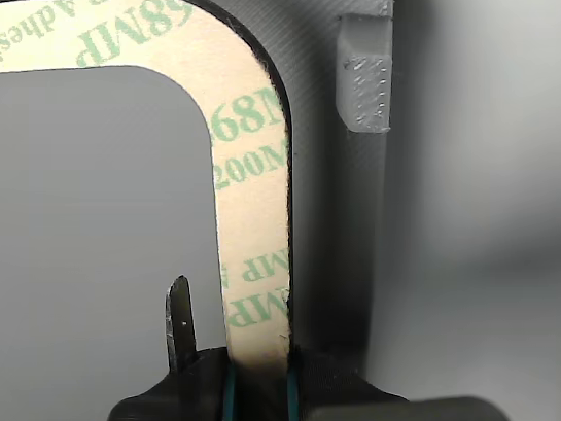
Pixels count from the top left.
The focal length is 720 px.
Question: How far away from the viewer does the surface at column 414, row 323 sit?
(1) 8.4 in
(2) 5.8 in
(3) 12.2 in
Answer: 1

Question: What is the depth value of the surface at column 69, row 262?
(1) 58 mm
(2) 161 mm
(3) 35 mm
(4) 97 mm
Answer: 2

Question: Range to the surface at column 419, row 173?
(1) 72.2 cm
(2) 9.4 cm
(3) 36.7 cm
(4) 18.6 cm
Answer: 4

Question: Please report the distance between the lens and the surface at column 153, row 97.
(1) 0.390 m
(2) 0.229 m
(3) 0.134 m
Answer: 3

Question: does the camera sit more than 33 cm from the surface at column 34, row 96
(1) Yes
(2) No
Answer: 2

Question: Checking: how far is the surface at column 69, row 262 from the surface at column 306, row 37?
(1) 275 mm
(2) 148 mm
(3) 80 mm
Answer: 3

